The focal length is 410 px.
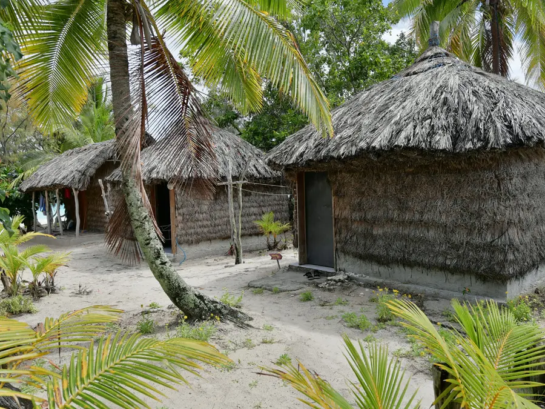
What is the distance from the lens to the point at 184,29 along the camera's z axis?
14.9 feet

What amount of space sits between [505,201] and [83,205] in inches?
636

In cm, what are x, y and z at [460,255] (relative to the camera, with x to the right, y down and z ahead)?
(256, 69, 546)

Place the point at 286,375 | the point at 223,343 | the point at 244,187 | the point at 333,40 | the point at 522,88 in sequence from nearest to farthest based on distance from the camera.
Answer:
the point at 286,375 < the point at 223,343 < the point at 522,88 < the point at 244,187 < the point at 333,40

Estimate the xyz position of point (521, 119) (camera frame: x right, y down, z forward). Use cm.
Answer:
(309, -105, 494)

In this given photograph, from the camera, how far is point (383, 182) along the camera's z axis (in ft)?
20.5

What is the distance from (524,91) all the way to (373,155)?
9.50 feet

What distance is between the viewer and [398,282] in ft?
20.3

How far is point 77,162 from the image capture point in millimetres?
14267

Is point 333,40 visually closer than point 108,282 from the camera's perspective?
No

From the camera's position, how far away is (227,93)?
5678 millimetres

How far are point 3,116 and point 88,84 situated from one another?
18975 mm

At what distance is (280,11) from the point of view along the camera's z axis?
4.71 metres

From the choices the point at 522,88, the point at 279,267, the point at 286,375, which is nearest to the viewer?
the point at 286,375

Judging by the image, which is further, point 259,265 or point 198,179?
point 259,265

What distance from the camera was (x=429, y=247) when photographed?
577cm

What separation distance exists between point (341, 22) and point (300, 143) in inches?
290

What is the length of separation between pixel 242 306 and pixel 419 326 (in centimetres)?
388

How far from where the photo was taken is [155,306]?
5.65 m

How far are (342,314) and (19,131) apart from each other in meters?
21.6

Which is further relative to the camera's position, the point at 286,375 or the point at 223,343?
the point at 223,343

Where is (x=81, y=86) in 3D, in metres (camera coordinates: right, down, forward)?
(-2.42, -1.50, 5.40)

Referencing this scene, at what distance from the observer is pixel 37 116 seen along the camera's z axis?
5.37m
